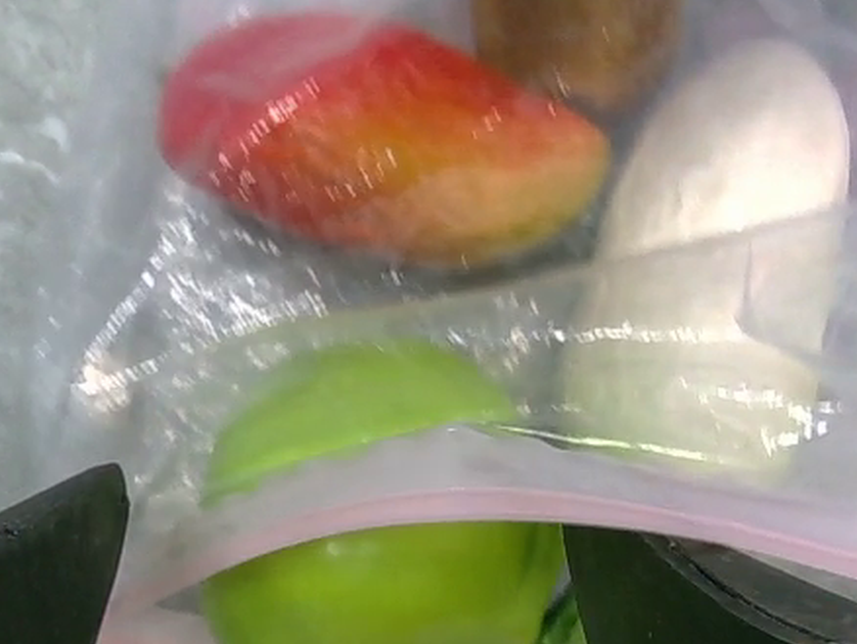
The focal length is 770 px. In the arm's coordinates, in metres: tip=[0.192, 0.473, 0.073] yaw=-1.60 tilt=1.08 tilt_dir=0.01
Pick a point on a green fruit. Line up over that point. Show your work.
Green fruit: pixel (333, 617)
Going straight down, the gripper lands at: (340, 488)
Offset right in the image ~ 0.000 m
Offset up in the image ~ -0.023 m
Image right, in the arm's axes = (cos(yaw), sin(yaw)) = (cos(-1.60), sin(-1.60)) = (-0.029, -1.000)
Image up, in the arm's axes = (-sin(yaw), cos(yaw)) = (1.000, -0.029)
Move = offset right * image right + offset up * image up = 0.000 * (-0.029, -1.000) + (-0.023) * (1.000, -0.029) = (-0.023, 0.001) m
New position = tip + move = (0.192, 0.473) + (-0.023, 0.001) = (0.169, 0.474) m
Distance to move = sqrt((-0.023)**2 + 0.001**2) = 0.023 m
Lined up already (within 0.02 m)? 0.023 >= 0.02, so no
